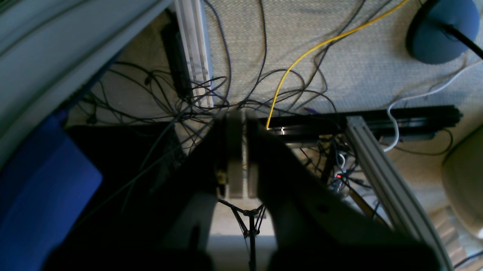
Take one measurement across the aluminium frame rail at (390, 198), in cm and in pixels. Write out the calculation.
Physical span ≈ 8.4 cm
Opposite edges: (381, 205), (408, 188)
Span in pixels = sqrt((408 - 381)^2 + (205 - 188)^2) = 32 px
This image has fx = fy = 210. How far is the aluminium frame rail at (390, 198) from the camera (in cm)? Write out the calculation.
Depth = focal length * physical span / span in pixels = 210 * 8.4 / 32 = 55.1 cm
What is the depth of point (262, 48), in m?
0.631
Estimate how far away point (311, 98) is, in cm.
75.3
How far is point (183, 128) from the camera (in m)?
0.854
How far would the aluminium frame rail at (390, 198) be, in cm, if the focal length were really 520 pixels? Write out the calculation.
Depth = focal length * physical span / span in pixels = 520 * 8.4 / 32 = 136.5 cm
